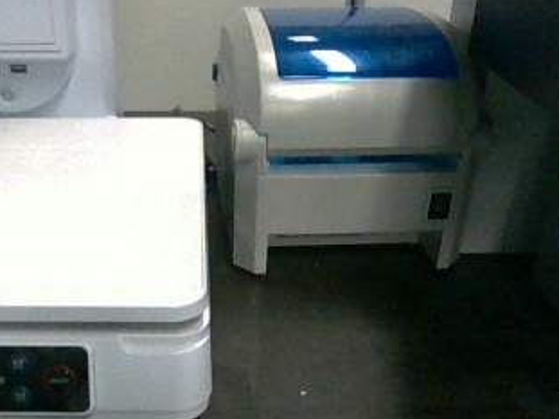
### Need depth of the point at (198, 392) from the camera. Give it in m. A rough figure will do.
0.37

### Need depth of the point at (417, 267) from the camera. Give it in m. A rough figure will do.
0.58

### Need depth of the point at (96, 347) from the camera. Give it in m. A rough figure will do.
0.35

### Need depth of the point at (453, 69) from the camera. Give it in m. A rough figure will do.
0.52

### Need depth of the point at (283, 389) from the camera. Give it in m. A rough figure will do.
0.44

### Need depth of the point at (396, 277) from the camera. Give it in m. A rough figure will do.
0.56

